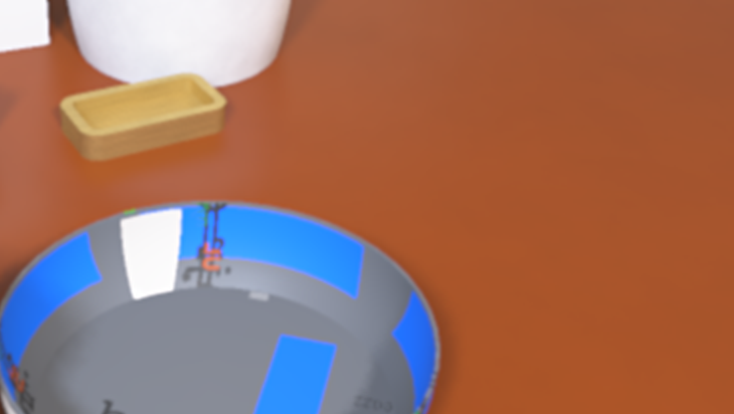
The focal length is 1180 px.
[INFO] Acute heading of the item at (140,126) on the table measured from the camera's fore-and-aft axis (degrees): 53 degrees
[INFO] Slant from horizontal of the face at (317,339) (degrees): 0 degrees
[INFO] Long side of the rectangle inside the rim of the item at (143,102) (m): 0.062 m
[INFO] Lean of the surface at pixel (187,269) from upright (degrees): 27 degrees
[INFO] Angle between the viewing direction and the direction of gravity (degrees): 56 degrees
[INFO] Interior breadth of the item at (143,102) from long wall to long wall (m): 0.028 m
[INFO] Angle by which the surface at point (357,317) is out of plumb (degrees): 28 degrees
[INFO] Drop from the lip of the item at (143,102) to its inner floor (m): 0.008 m
